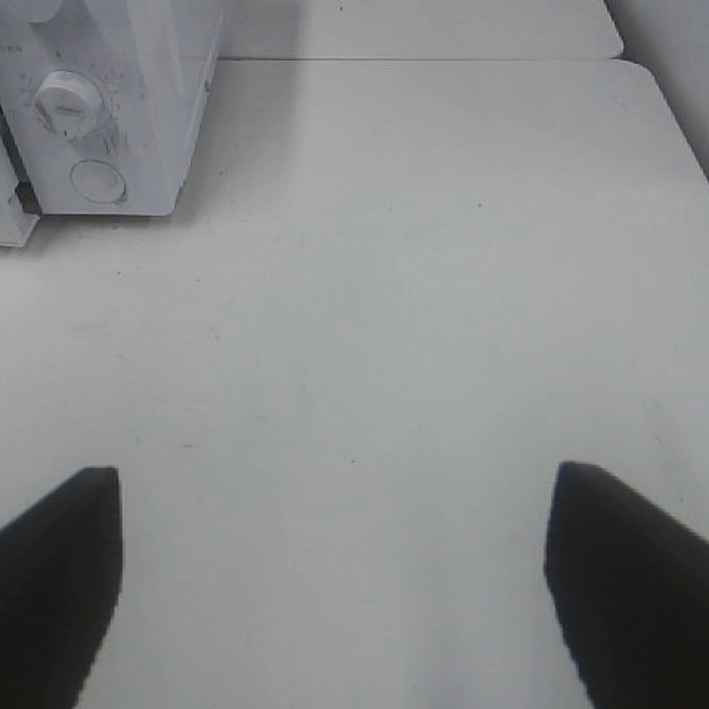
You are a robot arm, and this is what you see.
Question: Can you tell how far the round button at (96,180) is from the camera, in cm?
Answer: about 49.4 cm

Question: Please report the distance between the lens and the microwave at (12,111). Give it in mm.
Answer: about 455 mm

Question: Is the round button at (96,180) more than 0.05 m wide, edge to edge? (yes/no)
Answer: no

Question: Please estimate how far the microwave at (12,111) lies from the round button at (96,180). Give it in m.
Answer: about 0.065 m

